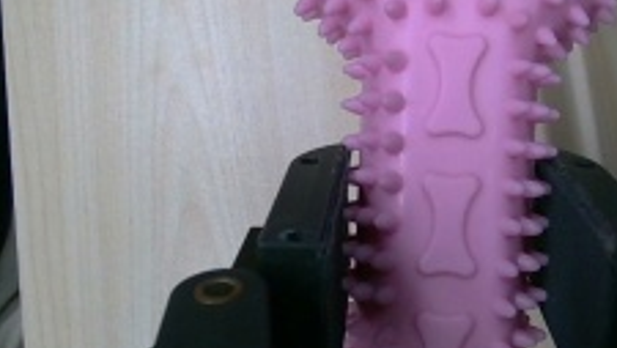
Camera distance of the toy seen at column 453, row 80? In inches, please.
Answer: 2.8 in
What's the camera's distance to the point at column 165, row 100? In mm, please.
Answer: 229 mm
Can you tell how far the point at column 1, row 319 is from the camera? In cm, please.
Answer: 32.3 cm
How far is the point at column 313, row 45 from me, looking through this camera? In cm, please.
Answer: 21.8 cm
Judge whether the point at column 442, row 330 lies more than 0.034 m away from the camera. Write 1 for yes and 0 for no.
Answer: 1
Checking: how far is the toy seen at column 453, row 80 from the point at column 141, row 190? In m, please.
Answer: 0.176 m
